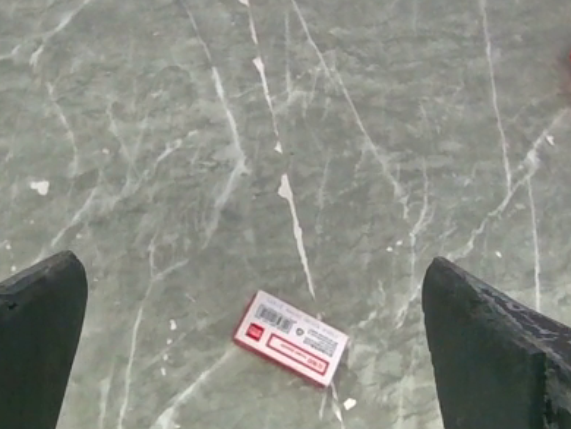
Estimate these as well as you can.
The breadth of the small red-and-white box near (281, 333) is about 4 centimeters.
